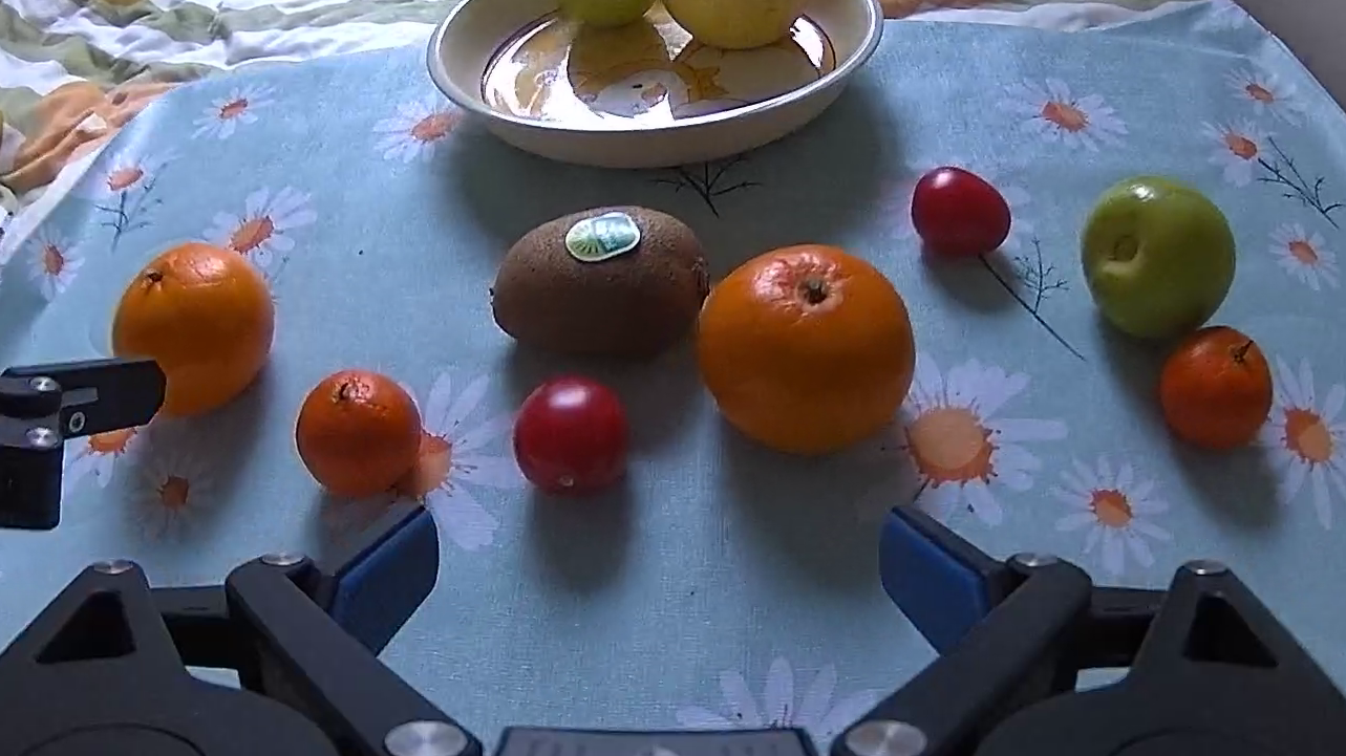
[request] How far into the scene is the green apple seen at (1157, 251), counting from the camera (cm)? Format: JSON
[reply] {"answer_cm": 20.1}
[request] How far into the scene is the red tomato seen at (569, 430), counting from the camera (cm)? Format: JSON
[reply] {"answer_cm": 20.0}
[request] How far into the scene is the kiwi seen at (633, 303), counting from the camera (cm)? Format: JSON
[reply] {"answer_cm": 22.4}
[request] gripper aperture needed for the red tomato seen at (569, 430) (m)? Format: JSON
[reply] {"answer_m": 0.030}
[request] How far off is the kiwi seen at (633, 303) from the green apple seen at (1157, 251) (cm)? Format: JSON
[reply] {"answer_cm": 16.1}
